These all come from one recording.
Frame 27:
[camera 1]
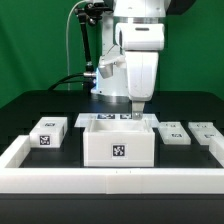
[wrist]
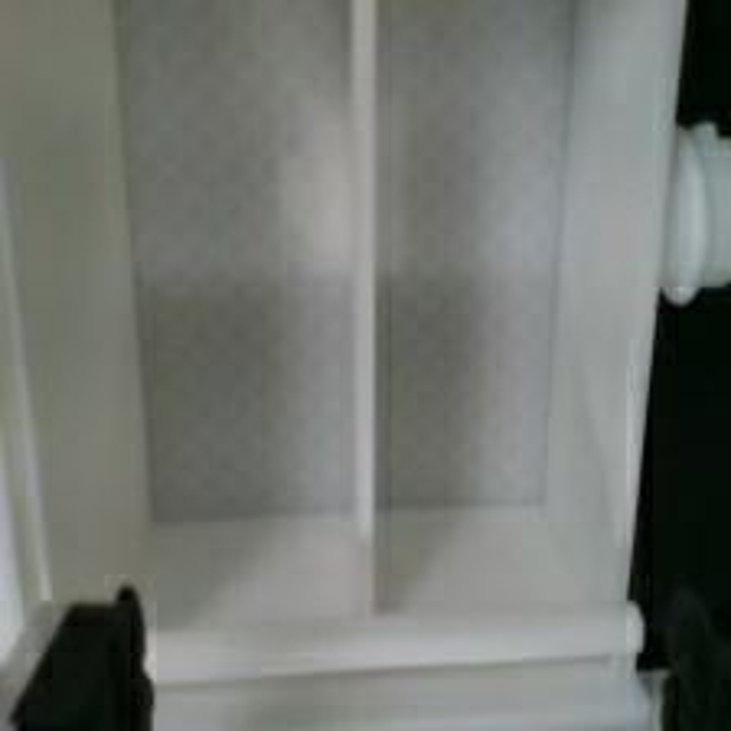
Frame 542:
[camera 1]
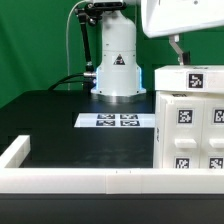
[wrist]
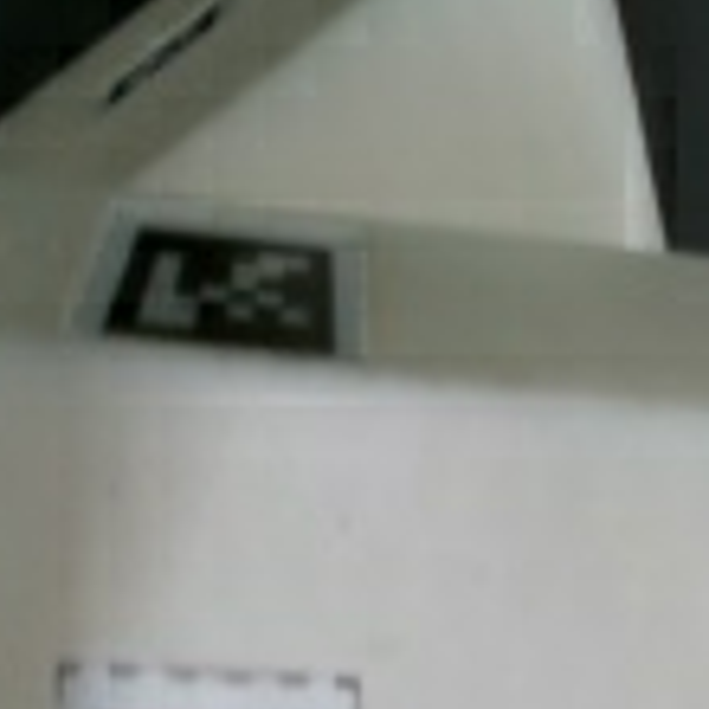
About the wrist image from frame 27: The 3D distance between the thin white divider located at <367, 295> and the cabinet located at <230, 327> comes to 0.04 m.
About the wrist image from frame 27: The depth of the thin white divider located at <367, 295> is 0.15 m.
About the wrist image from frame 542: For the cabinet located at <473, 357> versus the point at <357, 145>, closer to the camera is the cabinet located at <473, 357>.
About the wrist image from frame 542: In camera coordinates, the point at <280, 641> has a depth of 0.09 m.
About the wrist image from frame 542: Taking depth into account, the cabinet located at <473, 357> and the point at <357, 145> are 0.03 m apart.
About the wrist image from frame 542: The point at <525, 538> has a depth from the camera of 0.09 m.
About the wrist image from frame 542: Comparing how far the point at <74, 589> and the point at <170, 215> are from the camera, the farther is the point at <170, 215>.
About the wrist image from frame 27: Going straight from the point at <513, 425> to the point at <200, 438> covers 0.10 m.
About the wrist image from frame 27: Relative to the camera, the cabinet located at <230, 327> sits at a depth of 0.15 m.
